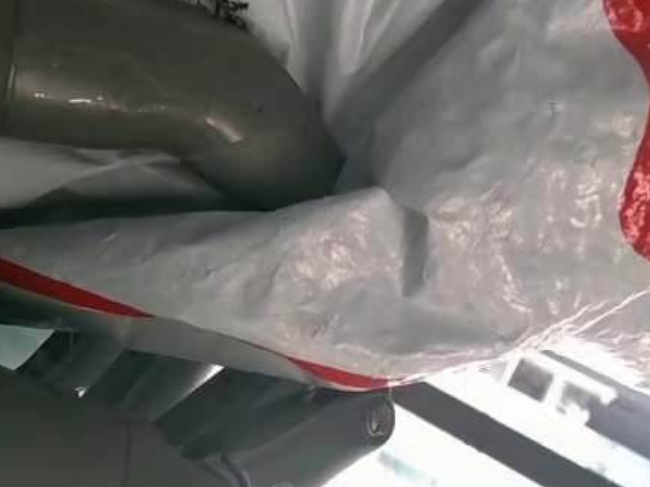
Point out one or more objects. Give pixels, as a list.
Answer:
- package (598,145)

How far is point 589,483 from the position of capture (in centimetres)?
269.4

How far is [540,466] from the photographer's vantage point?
9.116 feet

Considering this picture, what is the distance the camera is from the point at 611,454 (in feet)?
8.961

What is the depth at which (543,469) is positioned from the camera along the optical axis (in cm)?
277.1

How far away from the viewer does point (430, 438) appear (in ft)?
9.755
